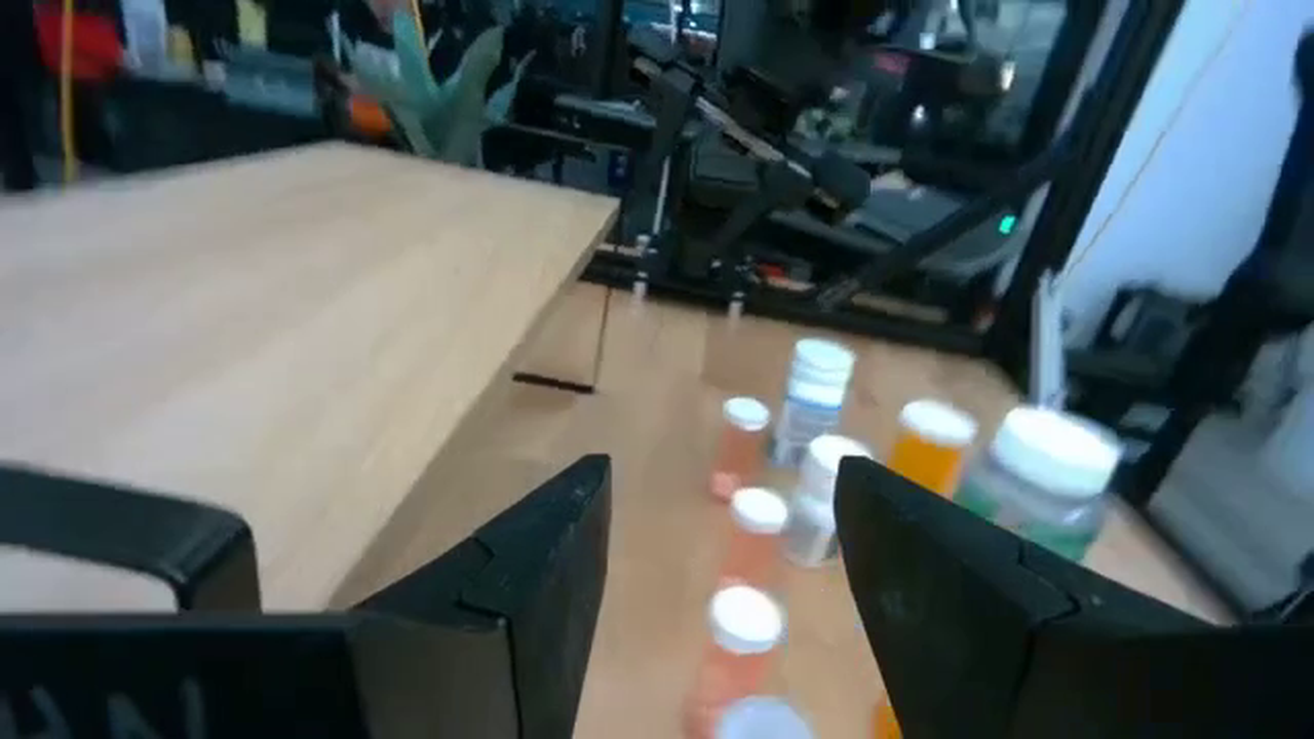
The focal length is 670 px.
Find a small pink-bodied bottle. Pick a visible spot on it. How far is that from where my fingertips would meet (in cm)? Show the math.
Where the fingertips would meet: pixel (724, 494), depth ≈ 11.0 cm
Small pink-bodied bottle: pixel (746, 616), depth ≈ 24.8 cm
Forward = object depth − fingertip depth = 24.8 − 11.0 = 13.8 cm
Right of the fingertips ≈ 2.1 cm
Down from the fingertips ≈ 7.0 cm
Distance = √(forward² + right² + down²) = √(13.8² + 2.1² + 7.0²) = 15.6 cm
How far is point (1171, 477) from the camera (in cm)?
81.9
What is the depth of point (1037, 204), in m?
0.746
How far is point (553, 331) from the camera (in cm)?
63.1
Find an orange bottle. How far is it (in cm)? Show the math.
Pixel: (760, 512)
Opposite edges: (730, 536), (779, 543)
Size in pixels = √((779 − 730)² + (543 − 536)²) = 49 px
Physical size ≈ 2.3 cm
Distance = focal length × physical size ÷ size in pixels = 670 × 2.3 ÷ 49 = 31.4 cm
